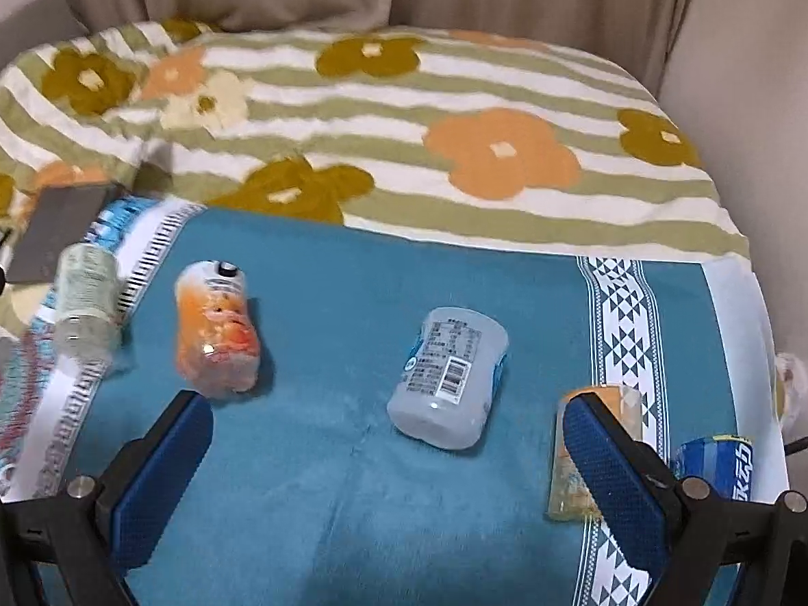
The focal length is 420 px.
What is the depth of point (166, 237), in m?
0.39
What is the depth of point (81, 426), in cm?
26.9
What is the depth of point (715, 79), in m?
0.76
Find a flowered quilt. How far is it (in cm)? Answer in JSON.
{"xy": [452, 137], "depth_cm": 76.1}
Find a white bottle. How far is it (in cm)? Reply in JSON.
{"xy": [442, 399], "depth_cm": 22.6}
